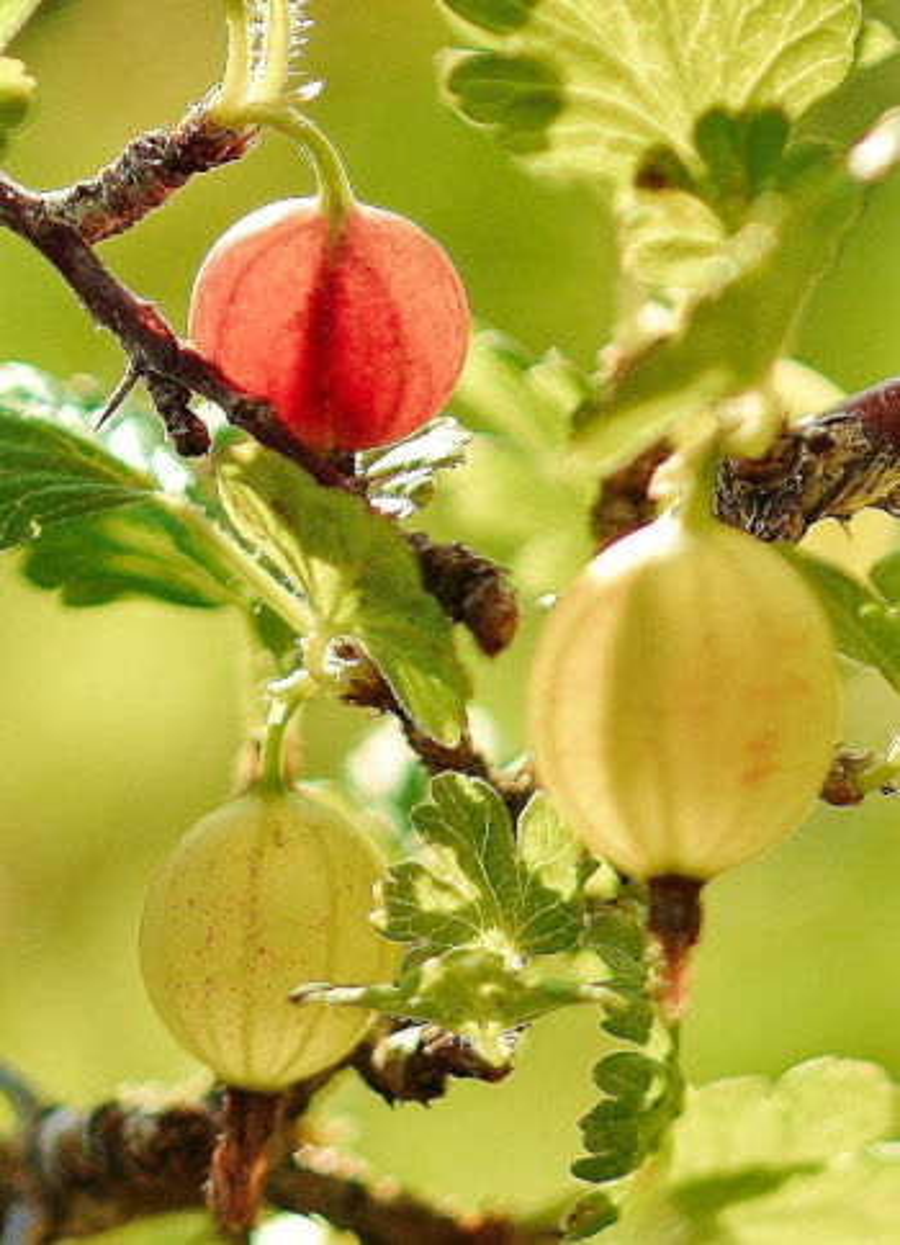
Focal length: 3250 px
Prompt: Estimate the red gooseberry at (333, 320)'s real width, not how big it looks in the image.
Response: 1.3 cm

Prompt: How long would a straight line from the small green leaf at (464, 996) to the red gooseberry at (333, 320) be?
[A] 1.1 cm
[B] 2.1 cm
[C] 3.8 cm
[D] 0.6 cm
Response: [C] 3.8 cm

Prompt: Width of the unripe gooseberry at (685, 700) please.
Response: 1.6 cm

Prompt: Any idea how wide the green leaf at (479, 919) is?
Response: 1.3 cm

